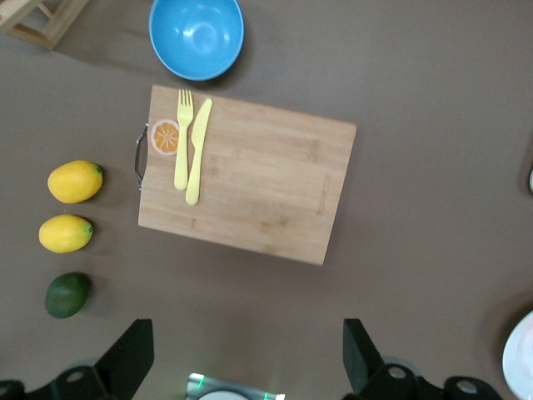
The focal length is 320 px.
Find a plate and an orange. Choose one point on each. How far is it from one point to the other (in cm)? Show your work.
Plate: at (517, 362), depth ~ 56.3 cm
Orange: at (165, 129), depth ~ 51.2 cm
Offset across the image ~ 71.9 cm
Depth offset = 56.3 - 51.2 = 5.1 cm
Distance = sqrt(offset across the image**2 + depth offset**2) = sqrt(71.9**2 + 5.1**2) = 72.1 cm
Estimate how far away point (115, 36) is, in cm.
50.2
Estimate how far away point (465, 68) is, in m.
0.478
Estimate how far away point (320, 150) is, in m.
0.506
